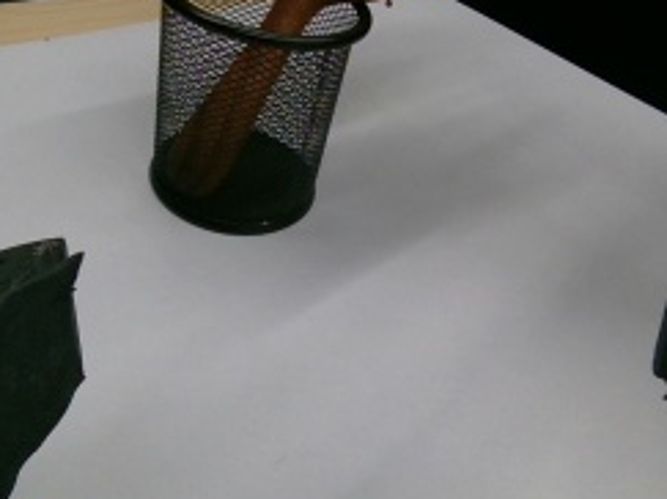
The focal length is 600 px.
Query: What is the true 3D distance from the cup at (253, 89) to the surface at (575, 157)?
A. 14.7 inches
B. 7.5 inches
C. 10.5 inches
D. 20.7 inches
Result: C
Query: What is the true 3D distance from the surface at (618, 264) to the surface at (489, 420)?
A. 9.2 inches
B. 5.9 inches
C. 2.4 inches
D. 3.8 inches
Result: B
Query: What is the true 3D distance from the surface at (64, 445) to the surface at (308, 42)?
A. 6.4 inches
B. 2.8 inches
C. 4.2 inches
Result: A
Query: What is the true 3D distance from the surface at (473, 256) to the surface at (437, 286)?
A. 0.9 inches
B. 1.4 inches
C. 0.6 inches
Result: B
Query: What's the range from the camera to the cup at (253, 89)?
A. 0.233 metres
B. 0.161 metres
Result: A
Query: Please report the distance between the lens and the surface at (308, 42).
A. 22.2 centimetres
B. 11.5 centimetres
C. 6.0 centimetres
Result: A
